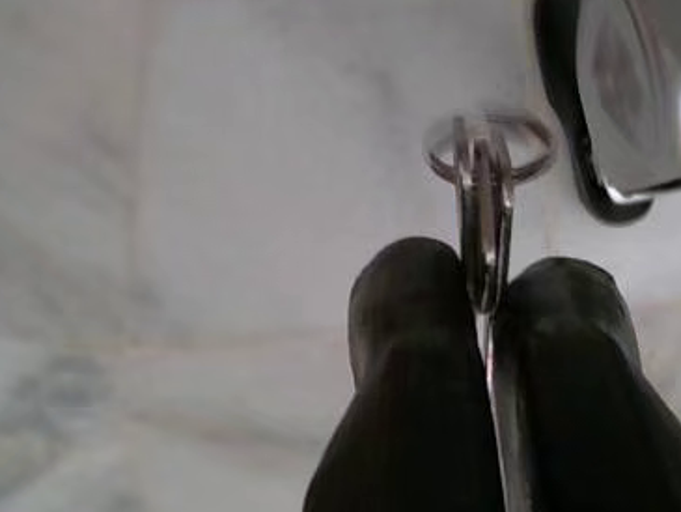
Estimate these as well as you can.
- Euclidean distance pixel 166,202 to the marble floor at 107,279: 0.091 metres
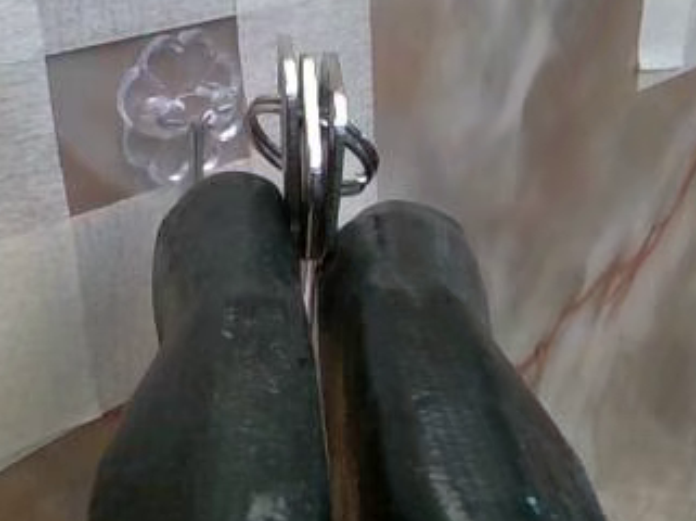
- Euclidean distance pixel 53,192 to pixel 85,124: 0.010 metres
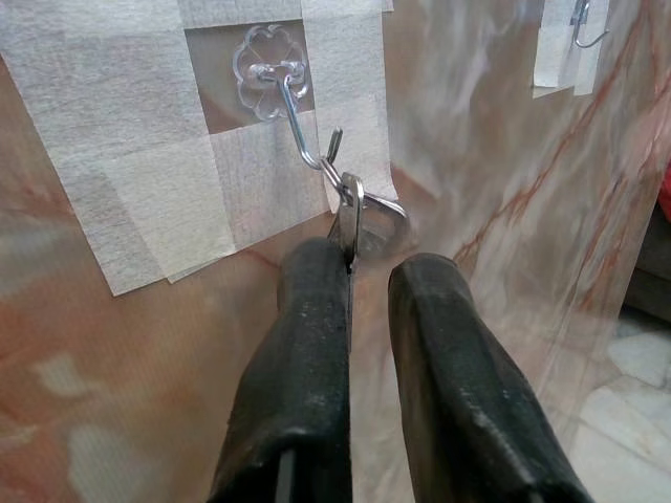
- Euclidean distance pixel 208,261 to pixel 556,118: 0.210 metres
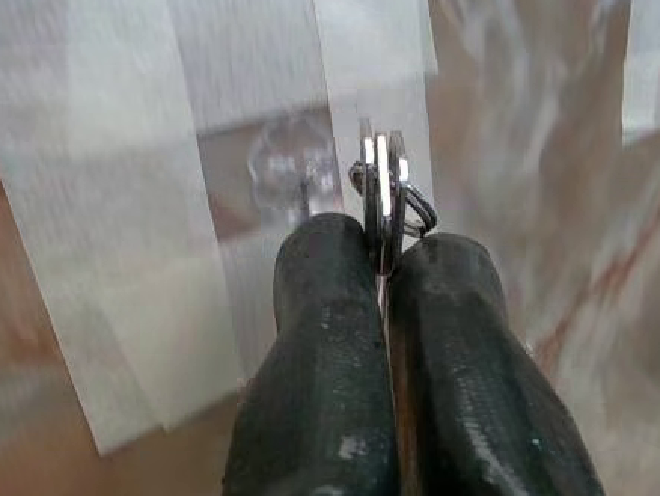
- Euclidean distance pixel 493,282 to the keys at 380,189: 0.026 metres
